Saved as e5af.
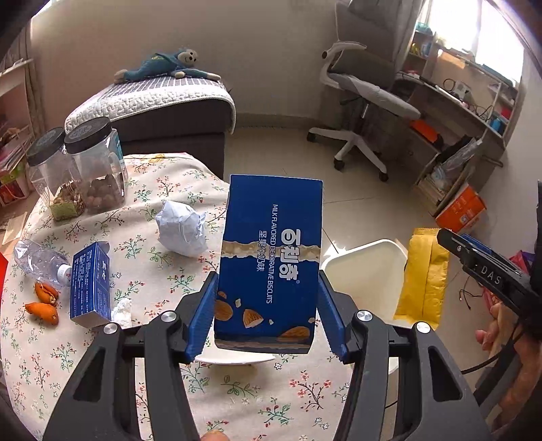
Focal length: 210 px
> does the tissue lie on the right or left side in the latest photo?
left
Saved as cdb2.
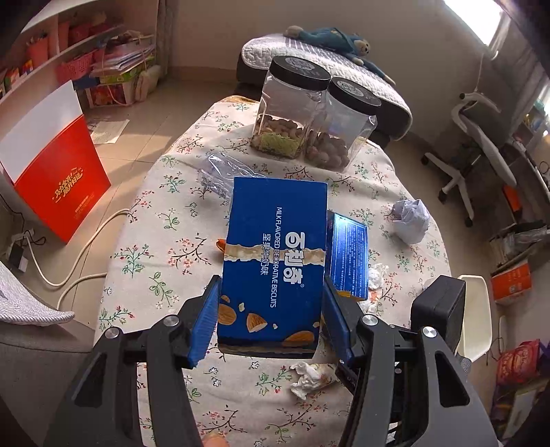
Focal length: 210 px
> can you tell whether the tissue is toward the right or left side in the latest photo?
right
